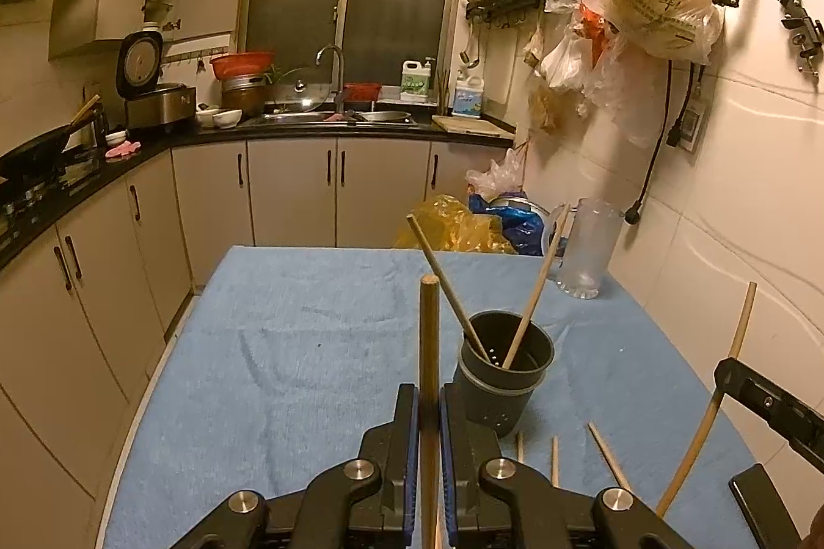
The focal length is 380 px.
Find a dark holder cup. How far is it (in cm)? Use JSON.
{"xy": [495, 393], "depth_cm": 30.2}
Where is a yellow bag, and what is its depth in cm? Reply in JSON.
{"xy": [451, 228], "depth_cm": 84.8}
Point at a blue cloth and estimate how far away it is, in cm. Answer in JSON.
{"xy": [295, 352], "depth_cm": 40.8}
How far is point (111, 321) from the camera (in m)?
0.877
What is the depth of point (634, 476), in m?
0.311
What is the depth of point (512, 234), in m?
1.026
